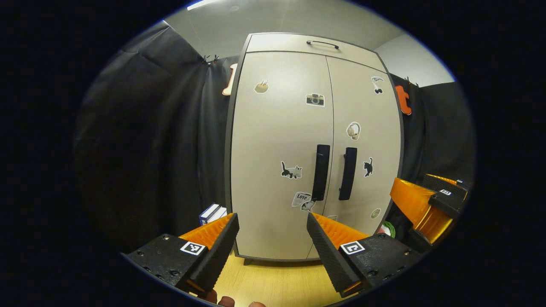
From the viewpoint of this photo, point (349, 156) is 10.5 in away.
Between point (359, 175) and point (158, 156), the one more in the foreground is point (359, 175).
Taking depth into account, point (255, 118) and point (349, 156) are 9.5 in apart.
